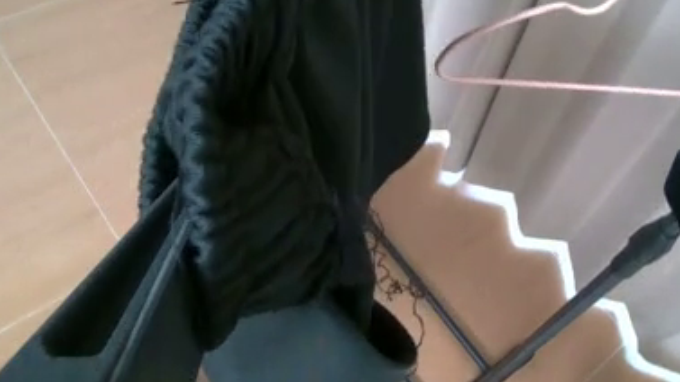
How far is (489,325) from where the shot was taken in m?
1.31

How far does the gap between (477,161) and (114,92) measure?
92.0 cm

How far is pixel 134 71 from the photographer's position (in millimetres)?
1588

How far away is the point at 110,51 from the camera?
1.61 meters

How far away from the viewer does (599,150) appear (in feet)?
3.50

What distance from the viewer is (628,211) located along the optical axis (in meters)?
1.09

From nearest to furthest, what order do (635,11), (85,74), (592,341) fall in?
(635,11) < (592,341) < (85,74)

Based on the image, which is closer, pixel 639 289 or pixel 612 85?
pixel 612 85

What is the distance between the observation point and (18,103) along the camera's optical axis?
1.51 m

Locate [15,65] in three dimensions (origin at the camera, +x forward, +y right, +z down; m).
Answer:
(1.570, -0.804, -0.313)

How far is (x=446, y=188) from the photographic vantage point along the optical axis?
1.49 meters

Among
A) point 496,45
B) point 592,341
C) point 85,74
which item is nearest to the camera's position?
point 496,45

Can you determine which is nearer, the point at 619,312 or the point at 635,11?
the point at 635,11

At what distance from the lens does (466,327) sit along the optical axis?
1.31m

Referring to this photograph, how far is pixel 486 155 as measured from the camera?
135.7 centimetres

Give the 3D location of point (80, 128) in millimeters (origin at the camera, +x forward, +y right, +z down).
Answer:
(1490, -617, -149)

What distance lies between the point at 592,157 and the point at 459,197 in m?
0.43

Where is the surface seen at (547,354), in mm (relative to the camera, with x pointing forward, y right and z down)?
(1279, 470, 371)

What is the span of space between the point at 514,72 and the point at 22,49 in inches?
49.10

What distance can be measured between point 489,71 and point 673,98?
351 mm

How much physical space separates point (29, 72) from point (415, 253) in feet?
3.48

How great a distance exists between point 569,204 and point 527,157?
0.14 metres
